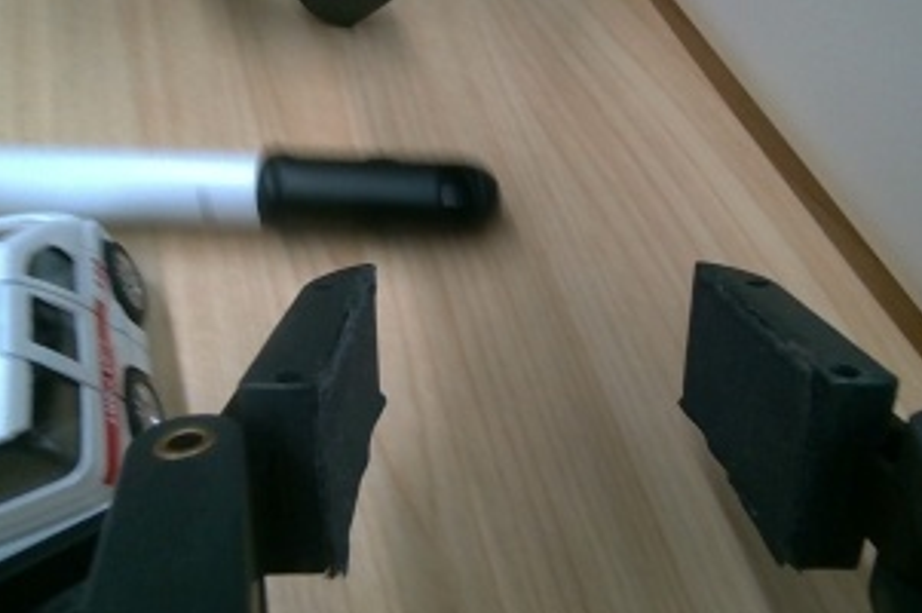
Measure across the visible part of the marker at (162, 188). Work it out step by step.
Actual size ≈ 1.4 cm
Opposite edges: (162, 221), (164, 150)
Size in the image = √((164 − 162)² + (221 − 150)²) = 71 px
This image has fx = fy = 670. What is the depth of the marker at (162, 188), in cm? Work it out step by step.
Distance from the camera = focal length × actual size ÷ size in the image = 670 × 1.4 ÷ 71 = 13.2 cm
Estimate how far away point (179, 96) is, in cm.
16.0
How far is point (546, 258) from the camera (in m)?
0.140
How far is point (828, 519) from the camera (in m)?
0.073
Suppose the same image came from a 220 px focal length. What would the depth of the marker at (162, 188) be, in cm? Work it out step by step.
Distance from the camera = focal length × actual size ÷ size in the image = 220 × 1.4 ÷ 71 = 4.3 cm
